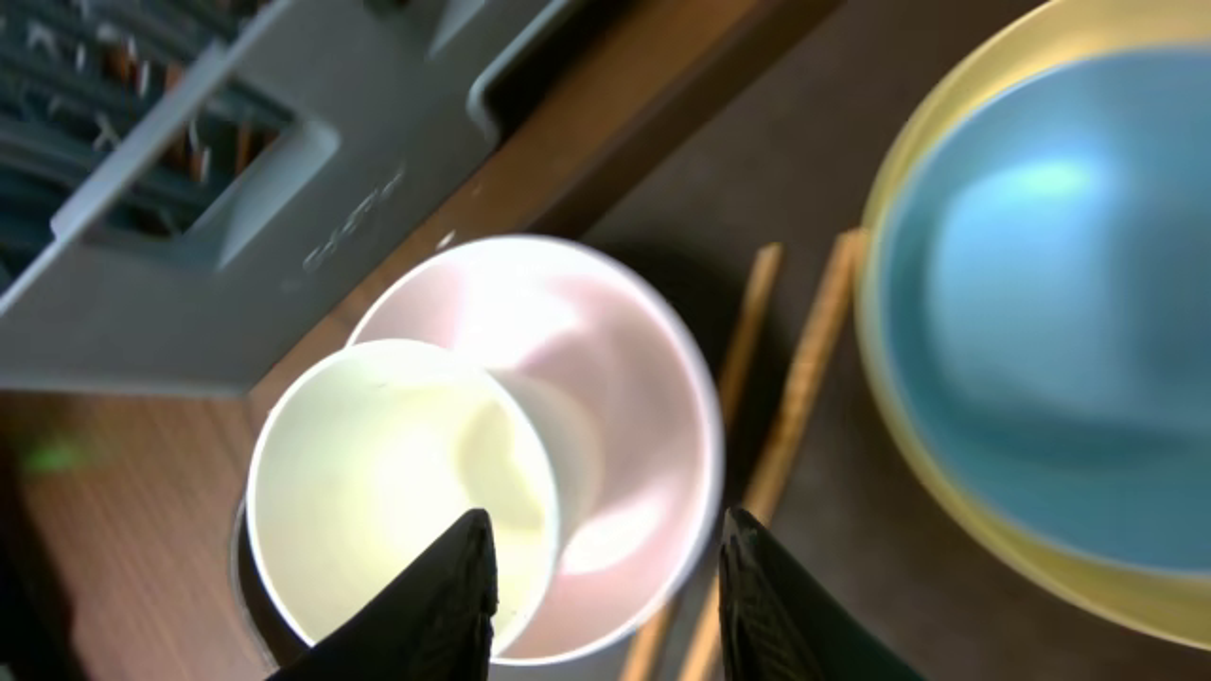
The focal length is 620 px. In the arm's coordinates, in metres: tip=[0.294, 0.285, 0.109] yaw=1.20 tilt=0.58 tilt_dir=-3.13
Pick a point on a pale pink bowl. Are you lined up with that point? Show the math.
Pale pink bowl: at (523, 301)
Where the gripper would land: (668, 490)
Gap right in the picture ≈ -0.047 m
Gap up in the picture ≈ 0.057 m
Picture right, in the arm's axes = (cos(yaw), sin(yaw)) = (cos(1.20), sin(1.20)) = (0.362, 0.932)
Picture up, in the arm's axes = (-sin(yaw), cos(yaw)) = (-0.932, 0.362)
Move = gap right * picture right + gap up * picture up = -0.047 * (0.362, 0.932) + 0.057 * (-0.932, 0.362) = (-0.070, -0.023) m
Target = tip + move = (0.294, 0.285) + (-0.070, -0.023) = (0.224, 0.262) m
Length of the move = sqrt((-0.070)^2 + (-0.023)^2) = 0.074 m
Lined up (within 0.02 m)? 0.074 >= 0.02, so no
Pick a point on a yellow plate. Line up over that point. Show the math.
Yellow plate: at (1073, 29)
Where the gripper would land: (668, 490)
Gap right in the picture ≈ 0.115 m
Gap up in the picture ≈ 0.133 m
Picture right, in the arm's axes = (cos(yaw), sin(yaw)) = (cos(1.20), sin(1.20)) = (0.362, 0.932)
Picture up, in the arm's axes = (-sin(yaw), cos(yaw)) = (-0.932, 0.362)
Move = gap right * picture right + gap up * picture up = 0.115 * (0.362, 0.932) + 0.133 * (-0.932, 0.362) = (-0.082, 0.155) m
Target = tip + move = (0.294, 0.285) + (-0.082, 0.155) = (0.212, 0.440) m
Length of the move = sqrt((-0.082)^2 + 0.155^2) = 0.175 m
Lined up already (within 0.02 m)? 0.175 >= 0.02, so no
